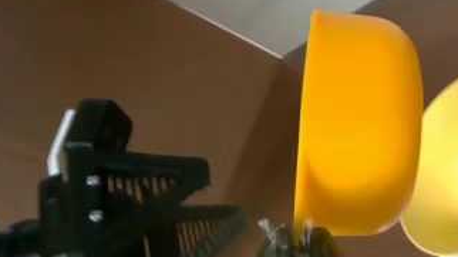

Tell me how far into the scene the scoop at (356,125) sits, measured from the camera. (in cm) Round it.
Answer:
around 11cm
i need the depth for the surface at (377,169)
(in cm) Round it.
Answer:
around 11cm
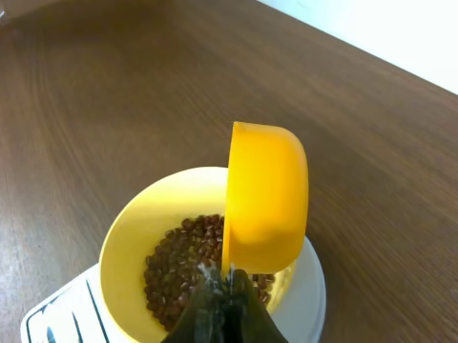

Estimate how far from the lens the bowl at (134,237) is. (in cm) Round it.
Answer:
around 22cm
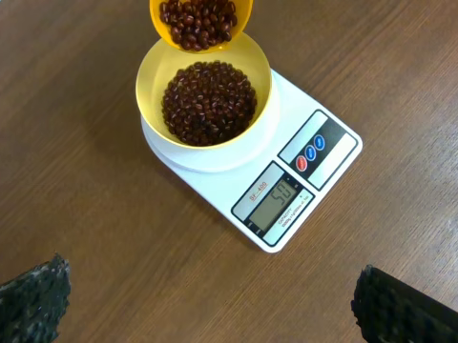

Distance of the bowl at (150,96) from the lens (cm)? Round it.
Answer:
around 29cm
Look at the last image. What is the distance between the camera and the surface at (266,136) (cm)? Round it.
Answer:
around 31cm
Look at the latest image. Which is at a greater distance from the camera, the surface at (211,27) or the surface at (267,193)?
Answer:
the surface at (267,193)
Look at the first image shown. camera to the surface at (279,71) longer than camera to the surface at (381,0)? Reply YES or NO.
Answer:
YES
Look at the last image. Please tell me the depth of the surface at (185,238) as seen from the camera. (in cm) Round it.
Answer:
around 32cm
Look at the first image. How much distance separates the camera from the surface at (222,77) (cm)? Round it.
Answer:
around 106cm
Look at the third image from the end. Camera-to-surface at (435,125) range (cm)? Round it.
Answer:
around 31cm
